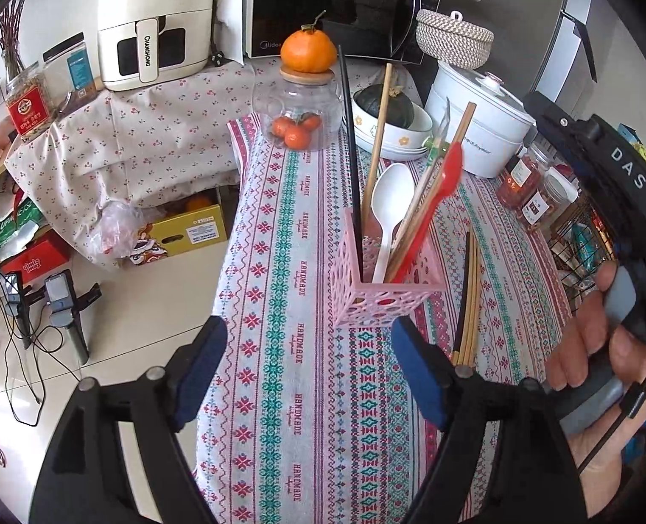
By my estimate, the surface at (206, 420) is 19 cm from the camera.
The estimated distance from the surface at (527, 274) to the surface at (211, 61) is 71 cm.
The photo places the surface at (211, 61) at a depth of 37 cm.
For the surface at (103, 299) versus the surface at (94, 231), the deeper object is the surface at (103, 299).
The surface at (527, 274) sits 34 cm from the camera.
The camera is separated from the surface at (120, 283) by 52 cm.
